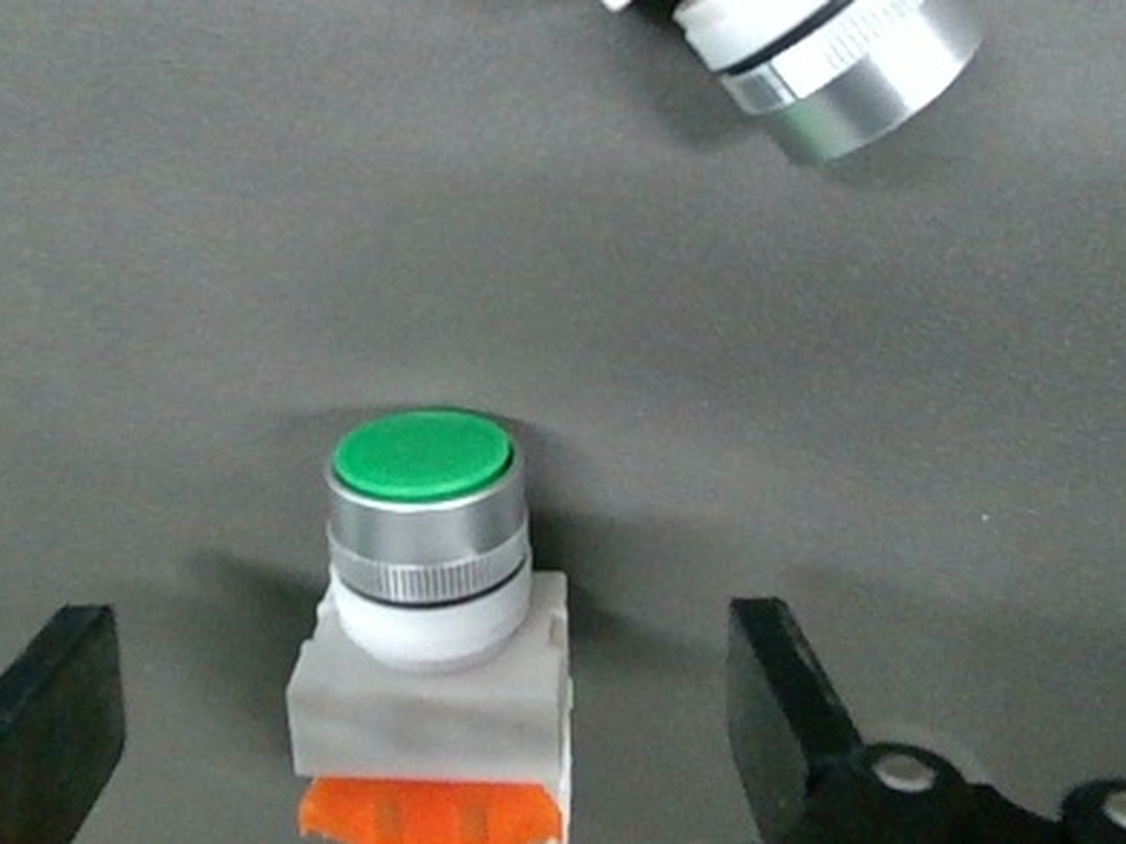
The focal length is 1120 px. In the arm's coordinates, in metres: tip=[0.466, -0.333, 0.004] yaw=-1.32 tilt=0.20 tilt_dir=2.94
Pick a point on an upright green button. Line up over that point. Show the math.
Upright green button: pixel (430, 652)
Spot straight below the gripper: (428, 682)
Error right in the picture ≈ 0.003 m
Error up in the picture ≈ 0.016 m
Picture right, in the arm's axes = (cos(yaw), sin(yaw)) = (cos(-1.32), sin(-1.32)) = (0.248, -0.969)
Picture up, in the arm's axes = (-sin(yaw), cos(yaw)) = (0.969, 0.248)
Move = error right · picture right + error up · picture up = 0.003 · (0.248, -0.969) + 0.016 · (0.969, 0.248) = (0.016, 0.001) m
Target = tip + move = (0.466, -0.333) + (0.016, 0.001) = (0.482, -0.332) m
Distance to move = √(0.016² + 0.001²) = 0.016 m
Lined up already (within 0.02 m)? 0.016 < 0.02, so yes
